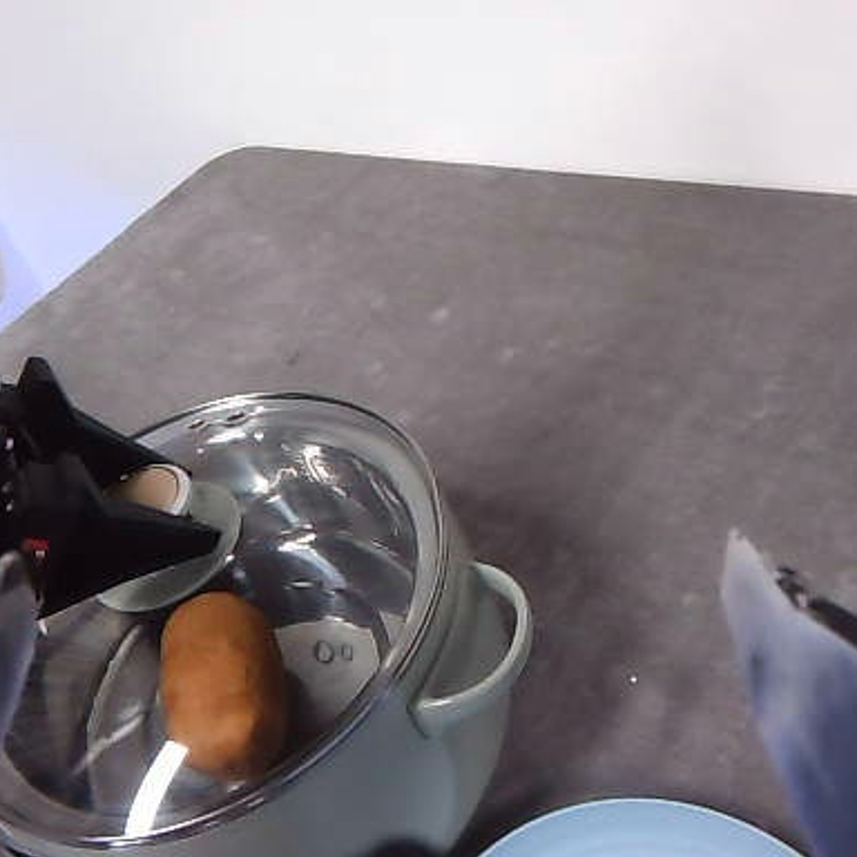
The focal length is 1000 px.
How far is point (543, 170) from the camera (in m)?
0.896
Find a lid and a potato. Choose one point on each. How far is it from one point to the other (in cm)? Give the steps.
Lid: pixel (338, 559), depth ≈ 54.0 cm
Potato: pixel (224, 677), depth ≈ 45.0 cm
Difference in the image plane ≈ 6.0 cm
Depth difference = 54.0 - 45.0 = 9.0 cm
Distance = sqrt(difference in the image plane^2 + depth difference^2) = sqrt(6.0^2 + 9.0^2) = 10.8 cm
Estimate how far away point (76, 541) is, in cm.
40.2
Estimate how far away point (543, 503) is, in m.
0.610
